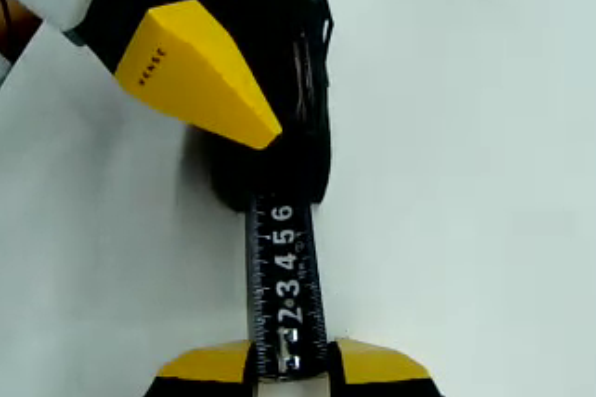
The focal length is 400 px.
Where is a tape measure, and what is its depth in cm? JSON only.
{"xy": [286, 314], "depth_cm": 11.7}
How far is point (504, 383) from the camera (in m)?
0.108
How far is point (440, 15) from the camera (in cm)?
23.5
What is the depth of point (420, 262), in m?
0.141
